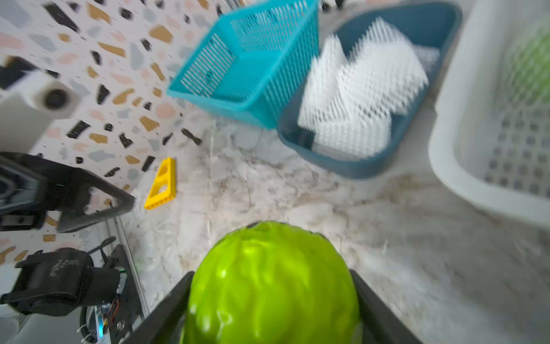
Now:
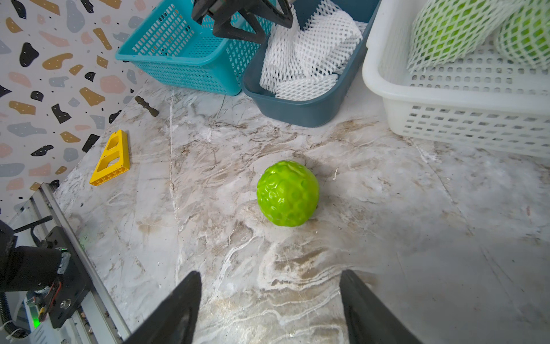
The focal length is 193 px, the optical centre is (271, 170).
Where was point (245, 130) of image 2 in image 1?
[281, 172]
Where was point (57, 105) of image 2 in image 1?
[122, 133]
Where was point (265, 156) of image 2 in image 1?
[301, 207]
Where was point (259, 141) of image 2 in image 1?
[295, 186]
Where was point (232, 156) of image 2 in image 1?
[267, 200]
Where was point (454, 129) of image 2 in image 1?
out of view
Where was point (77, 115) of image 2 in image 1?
[137, 141]
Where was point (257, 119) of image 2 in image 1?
[294, 159]
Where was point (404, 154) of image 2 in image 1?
[487, 237]
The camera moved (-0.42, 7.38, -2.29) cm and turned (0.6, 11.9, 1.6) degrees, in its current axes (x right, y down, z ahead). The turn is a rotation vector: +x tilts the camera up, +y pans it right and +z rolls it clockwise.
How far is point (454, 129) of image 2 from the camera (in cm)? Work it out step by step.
In image 1: out of view, so can't triangulate
Depth: about 19.1 cm
